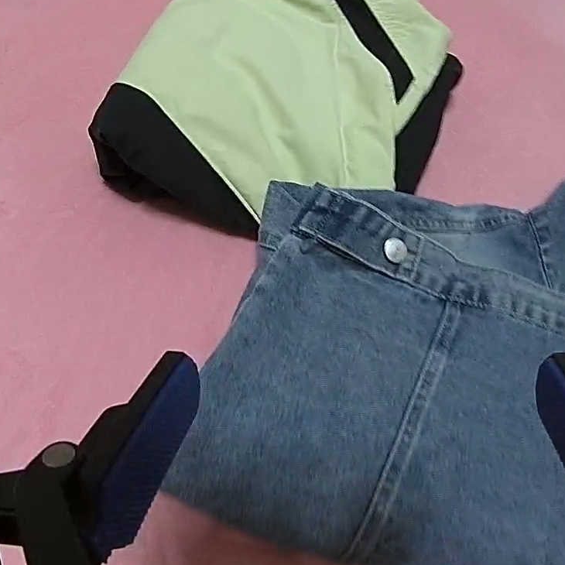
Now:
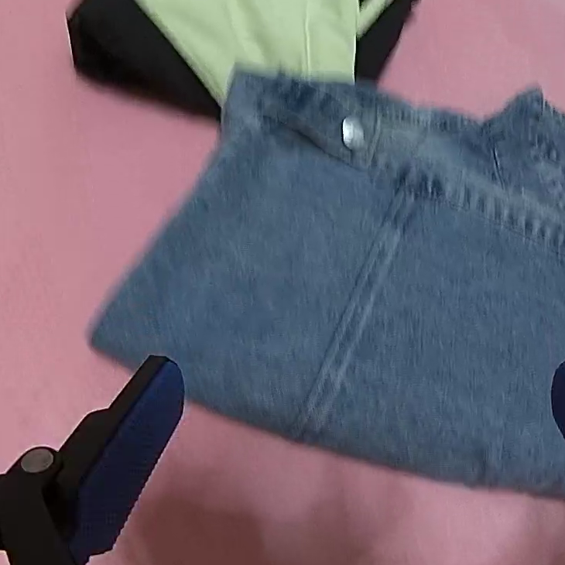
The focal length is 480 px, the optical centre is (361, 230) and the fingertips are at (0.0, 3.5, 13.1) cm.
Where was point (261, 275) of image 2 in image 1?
[306, 408]
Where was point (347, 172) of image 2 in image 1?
[390, 289]
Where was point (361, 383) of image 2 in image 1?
[408, 513]
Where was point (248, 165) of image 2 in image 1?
[289, 293]
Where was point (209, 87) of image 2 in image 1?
[242, 200]
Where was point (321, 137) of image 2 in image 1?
[363, 255]
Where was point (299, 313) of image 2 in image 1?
[345, 447]
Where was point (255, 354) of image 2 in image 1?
[302, 491]
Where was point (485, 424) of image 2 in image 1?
[529, 540]
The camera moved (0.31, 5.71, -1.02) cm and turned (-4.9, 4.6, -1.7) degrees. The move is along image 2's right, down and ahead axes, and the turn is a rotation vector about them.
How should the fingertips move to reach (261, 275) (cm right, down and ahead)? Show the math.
Match in image 1: (306, 408)
Lens distortion: too large to triangulate
Depth ≈ 29.9 cm
Right of the camera ≈ -6.4 cm
Down from the camera ≈ 2.8 cm
Offset = (right, down, depth) - fingertips = (-6.4, 2.8, 29.9) - (0.0, 3.5, 13.1) = (-6.4, -0.7, 16.8) cm
Is that point where the fingertips would close? no
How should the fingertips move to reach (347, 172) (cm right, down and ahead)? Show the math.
Match in image 1: (390, 289)
Lens distortion: small
Without the rotation = (390, 289) rotated by (4.9, -4.6, 1.7) degrees = (350, 248)
Disparity in y = 248 - 172 = 76 px
Pixels from centre = 248 - 230 = 18 px
Depth = (focal length * move down - pixels from centre * move ahead) / disparity = (480 * 5.71 - 18 * (-1.02)) / 76 = (2740.8 - (-18.36)) / 76 = 2759.16 / 76 = 36.3 cm
Right of the camera = (x - centre x) * depth / focal length = (347 - 361) * 36.3 / 480 = -1.1 cm
Down from the camera = (y - centre y) * depth / focal length = (172 - 230) * 36.3 / 480 = -4.4 cm
Offset = (right, down, depth) - fingertips = (-1.1, -4.4, 36.3) - (0.0, 3.5, 13.1) = (-1.1, -7.9, 23.2) cm
Is that point where the fingertips would close? no
